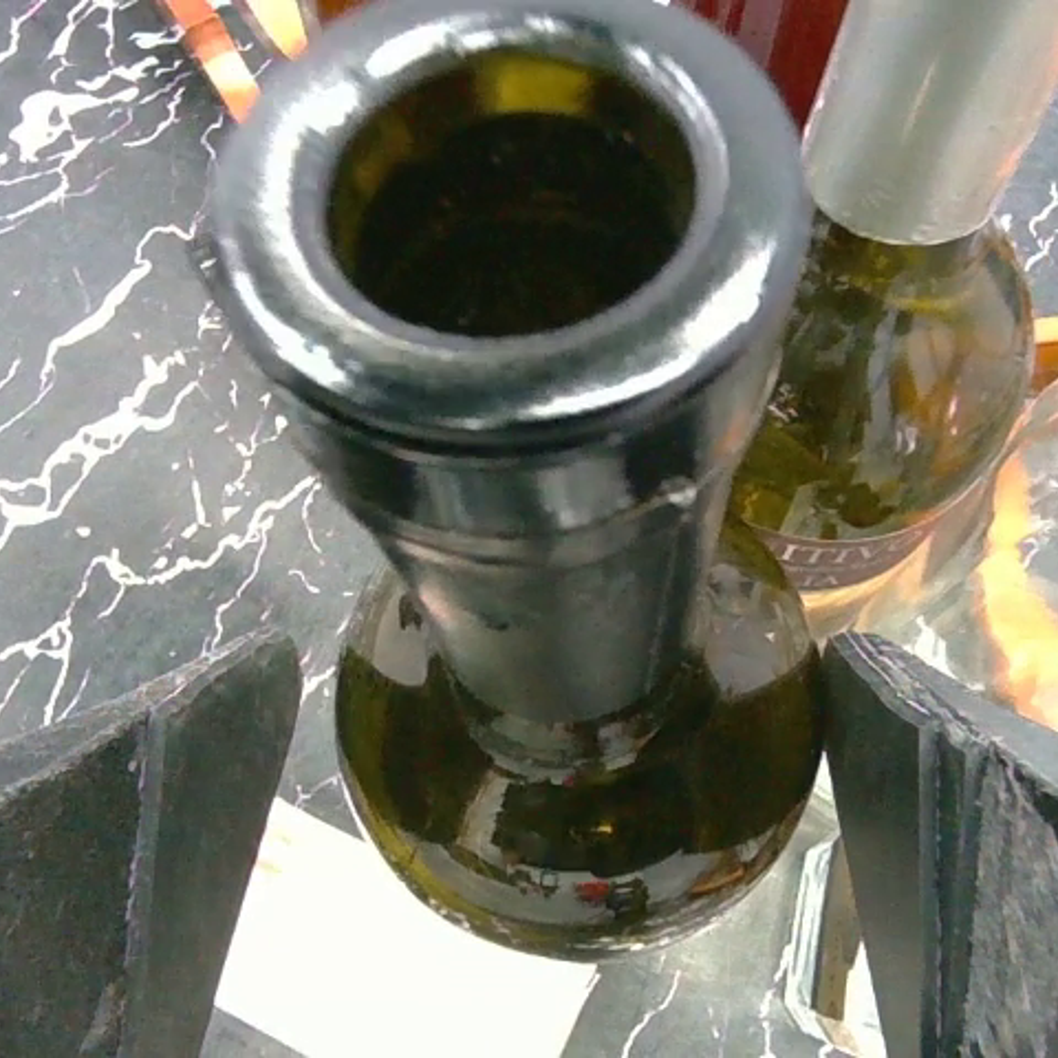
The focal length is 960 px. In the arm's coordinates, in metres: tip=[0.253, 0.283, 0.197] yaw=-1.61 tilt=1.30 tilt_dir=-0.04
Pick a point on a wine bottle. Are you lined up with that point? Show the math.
Wine bottle: pixel (514, 203)
Spot straight below the gripper: (559, 651)
Gap right in the picture ≈ 0.000 m
Gap up in the picture ≈ 0.005 m
Picture right, in the arm's axes = (cos(yaw), sin(yaw)) = (cos(-1.61), sin(-1.61)) = (-0.039, -0.999)
Picture up, in the arm's axes = (-sin(yaw), cos(yaw)) = (0.999, -0.039)
Move = gap right × picture right + gap up × picture up = 0.000 × (-0.039, -0.999) + 0.005 × (0.999, -0.039) = (0.005, 0.000) m
New position = tip + move = (0.253, 0.283) + (0.005, 0.000) = (0.258, 0.283) m
Distance to move = √(0.005² + 0.000²) = 0.005 m
Lined up (within 0.02 m)? 0.005 < 0.02, so yes
